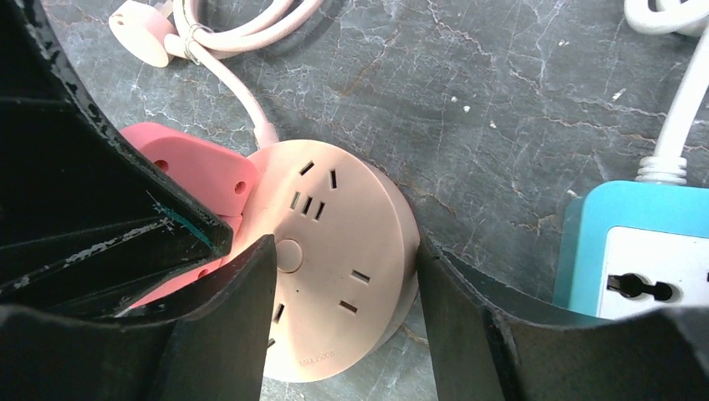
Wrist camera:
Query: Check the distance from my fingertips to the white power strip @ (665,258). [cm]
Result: roughly 10.3 centimetres
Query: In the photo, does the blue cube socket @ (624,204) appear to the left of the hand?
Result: no
